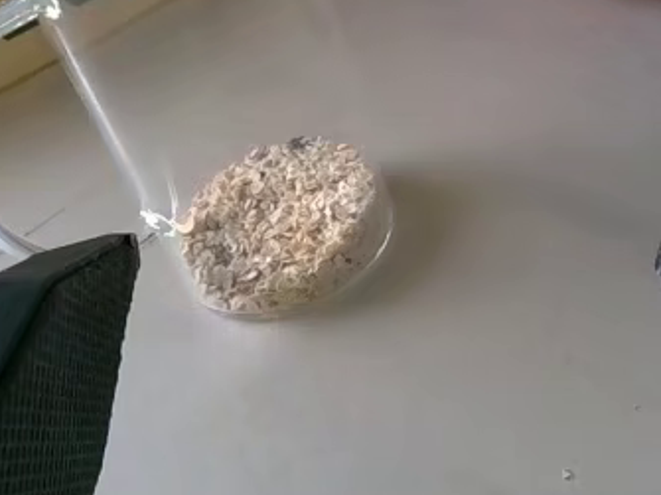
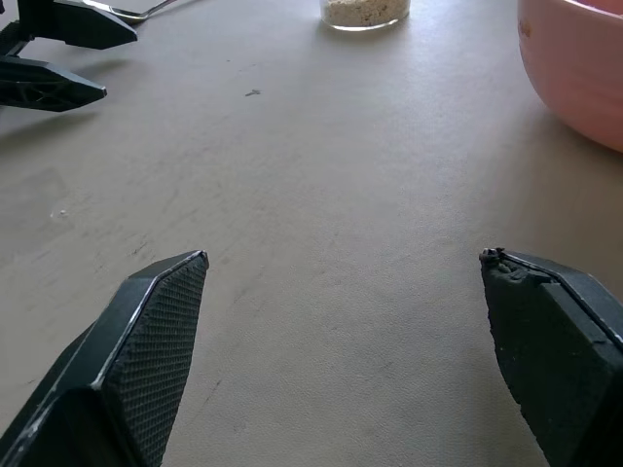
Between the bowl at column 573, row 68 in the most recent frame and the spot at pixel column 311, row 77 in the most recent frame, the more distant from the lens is the spot at pixel column 311, row 77 in the most recent frame.
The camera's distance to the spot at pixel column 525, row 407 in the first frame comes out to 16.2 cm.
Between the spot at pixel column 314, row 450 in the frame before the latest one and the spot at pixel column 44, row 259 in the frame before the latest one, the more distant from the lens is the spot at pixel column 314, row 450 in the frame before the latest one.
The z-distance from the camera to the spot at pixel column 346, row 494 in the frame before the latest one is 15.9 cm.
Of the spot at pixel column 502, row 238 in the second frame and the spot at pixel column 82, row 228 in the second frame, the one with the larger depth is the spot at pixel column 82, row 228 in the second frame.
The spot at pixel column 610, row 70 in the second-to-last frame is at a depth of 24.2 cm.
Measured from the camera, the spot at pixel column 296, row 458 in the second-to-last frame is 16.8 cm away.
